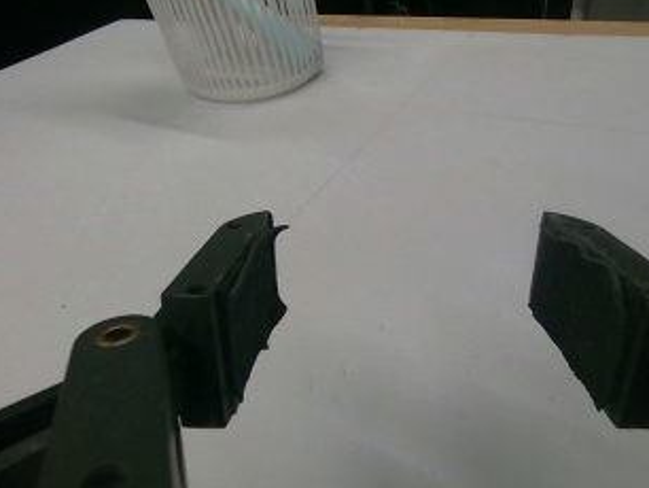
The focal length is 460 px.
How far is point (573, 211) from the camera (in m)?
0.216
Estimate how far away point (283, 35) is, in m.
0.330
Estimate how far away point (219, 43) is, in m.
0.324
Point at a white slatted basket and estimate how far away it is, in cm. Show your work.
Location: (238, 24)
Endpoints: (166, 40), (319, 40)
Apparent size = 319 − 166 = 153 px
Physical size ≈ 11.4 cm
Depth = focal length × physical size ÷ apparent size = 460 × 11.4 ÷ 153 = 34.3 cm
